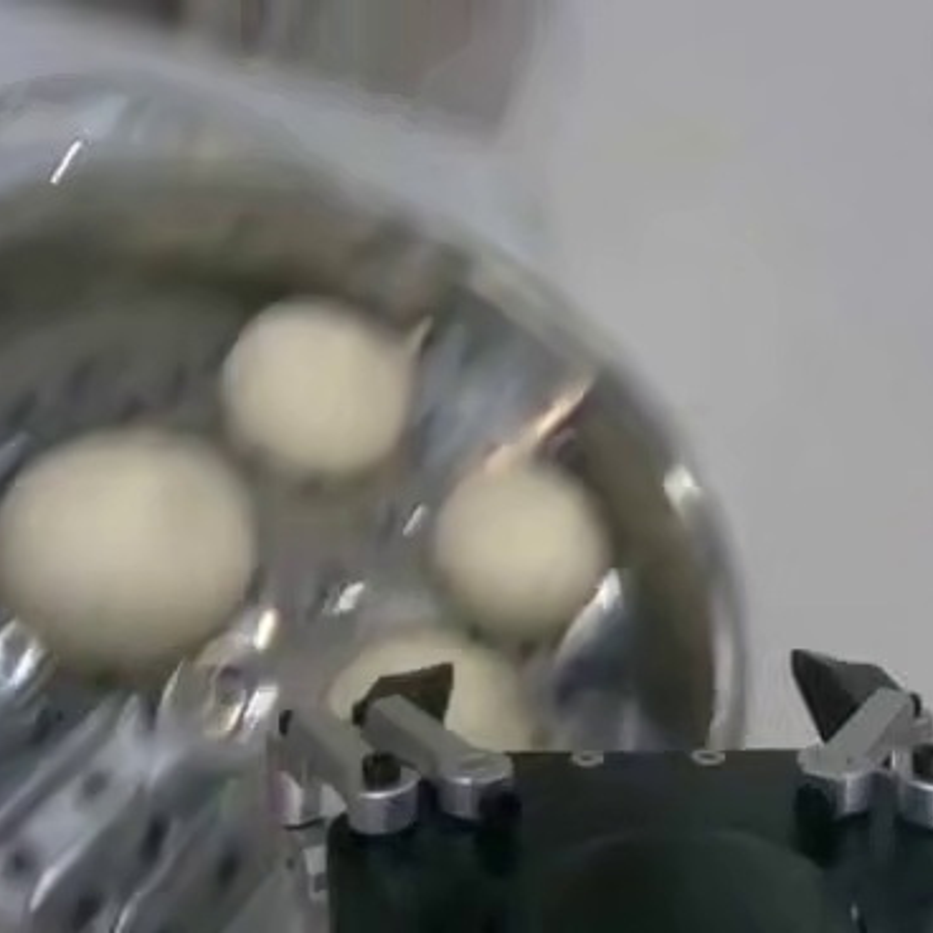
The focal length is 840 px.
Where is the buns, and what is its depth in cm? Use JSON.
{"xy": [122, 543], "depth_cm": 25.3}
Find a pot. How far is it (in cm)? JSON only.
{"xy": [254, 559], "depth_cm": 29.8}
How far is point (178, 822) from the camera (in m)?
0.250
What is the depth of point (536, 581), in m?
0.341
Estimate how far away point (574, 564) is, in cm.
34.6
